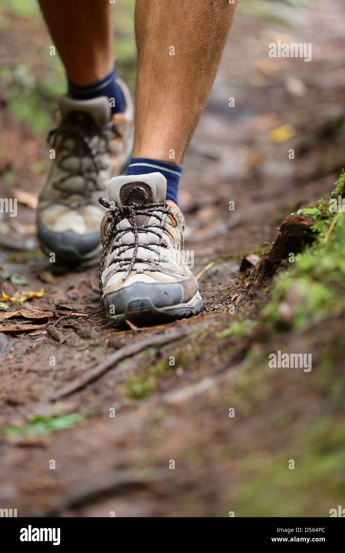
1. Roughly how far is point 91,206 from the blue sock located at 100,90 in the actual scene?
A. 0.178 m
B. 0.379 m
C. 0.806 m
A
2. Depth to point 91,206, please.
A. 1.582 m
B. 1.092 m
B
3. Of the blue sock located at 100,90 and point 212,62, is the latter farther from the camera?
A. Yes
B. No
B
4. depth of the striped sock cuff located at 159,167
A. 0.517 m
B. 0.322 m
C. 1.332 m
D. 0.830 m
D
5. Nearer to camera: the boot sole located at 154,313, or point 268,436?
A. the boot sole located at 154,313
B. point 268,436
B
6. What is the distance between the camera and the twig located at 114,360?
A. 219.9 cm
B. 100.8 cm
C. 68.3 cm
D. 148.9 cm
C
